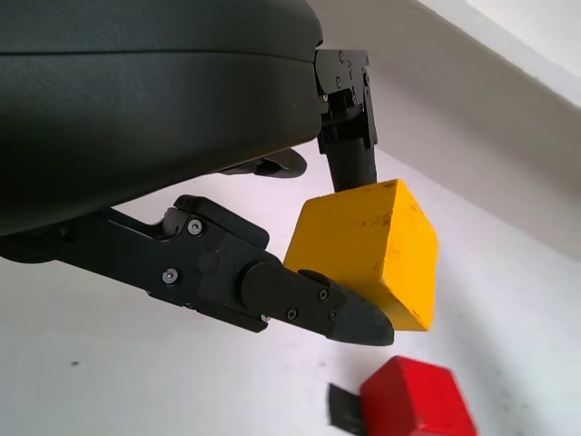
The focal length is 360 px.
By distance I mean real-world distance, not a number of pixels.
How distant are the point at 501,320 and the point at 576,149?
0.972ft

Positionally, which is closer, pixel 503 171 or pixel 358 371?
pixel 358 371

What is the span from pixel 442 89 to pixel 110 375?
1.614ft

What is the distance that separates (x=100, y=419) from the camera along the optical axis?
0.164 m

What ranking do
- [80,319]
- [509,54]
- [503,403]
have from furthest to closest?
[509,54]
[503,403]
[80,319]

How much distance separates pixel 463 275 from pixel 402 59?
286 mm

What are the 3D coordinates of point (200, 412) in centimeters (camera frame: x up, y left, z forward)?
(-10.5, 4.8, 18.7)

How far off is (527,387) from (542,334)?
9.1 cm

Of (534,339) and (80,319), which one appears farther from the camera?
(534,339)

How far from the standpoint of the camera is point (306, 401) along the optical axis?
0.713 ft

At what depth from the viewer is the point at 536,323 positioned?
389 millimetres

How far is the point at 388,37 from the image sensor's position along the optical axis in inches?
17.86

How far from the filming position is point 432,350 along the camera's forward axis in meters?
0.296

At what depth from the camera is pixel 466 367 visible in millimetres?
301

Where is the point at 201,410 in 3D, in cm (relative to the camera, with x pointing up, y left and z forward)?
(-10.4, 4.7, 18.9)

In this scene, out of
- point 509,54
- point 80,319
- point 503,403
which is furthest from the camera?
point 509,54

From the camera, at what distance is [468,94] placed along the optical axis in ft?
1.561

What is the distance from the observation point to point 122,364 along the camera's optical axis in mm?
190

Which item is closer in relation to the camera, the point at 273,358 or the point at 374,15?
the point at 273,358

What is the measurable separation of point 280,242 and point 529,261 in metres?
0.380

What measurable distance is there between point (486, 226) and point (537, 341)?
171 millimetres

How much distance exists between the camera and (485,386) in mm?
297

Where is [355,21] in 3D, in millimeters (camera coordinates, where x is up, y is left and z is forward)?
(246, -83, 450)
